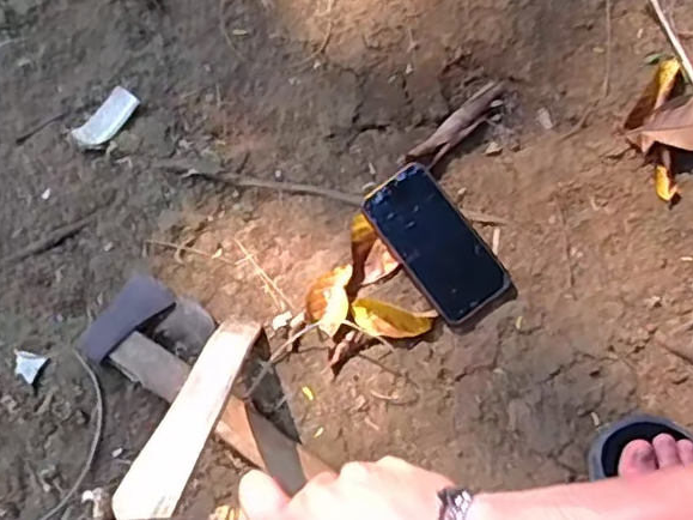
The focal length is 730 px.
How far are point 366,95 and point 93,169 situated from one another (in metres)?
0.279

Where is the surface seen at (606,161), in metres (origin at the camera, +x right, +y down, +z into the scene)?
(0.252, -0.096, 0.699)

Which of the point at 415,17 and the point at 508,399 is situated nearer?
the point at 508,399

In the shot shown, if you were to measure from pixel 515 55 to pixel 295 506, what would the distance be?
0.530 m

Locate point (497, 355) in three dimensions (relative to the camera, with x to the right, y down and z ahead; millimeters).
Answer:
(138, 87, 665)

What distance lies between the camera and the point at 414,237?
2.245ft

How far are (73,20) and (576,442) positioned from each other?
2.162 ft

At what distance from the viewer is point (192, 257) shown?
2.324 feet

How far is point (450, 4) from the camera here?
2.474 feet

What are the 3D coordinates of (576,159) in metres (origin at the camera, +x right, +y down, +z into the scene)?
(0.224, -0.097, 0.703)

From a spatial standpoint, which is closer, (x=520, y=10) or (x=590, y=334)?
(x=590, y=334)

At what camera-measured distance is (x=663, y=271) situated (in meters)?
0.670

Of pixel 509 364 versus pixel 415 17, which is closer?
pixel 509 364

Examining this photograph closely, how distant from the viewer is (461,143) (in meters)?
0.722

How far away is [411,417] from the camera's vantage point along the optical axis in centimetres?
65.4

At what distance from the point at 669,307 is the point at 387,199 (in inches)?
11.02

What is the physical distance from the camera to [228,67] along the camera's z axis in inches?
29.97

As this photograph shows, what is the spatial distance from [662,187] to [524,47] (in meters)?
0.196

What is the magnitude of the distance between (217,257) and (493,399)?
0.290 metres

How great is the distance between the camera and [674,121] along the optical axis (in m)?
0.694

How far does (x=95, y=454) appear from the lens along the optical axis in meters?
0.672
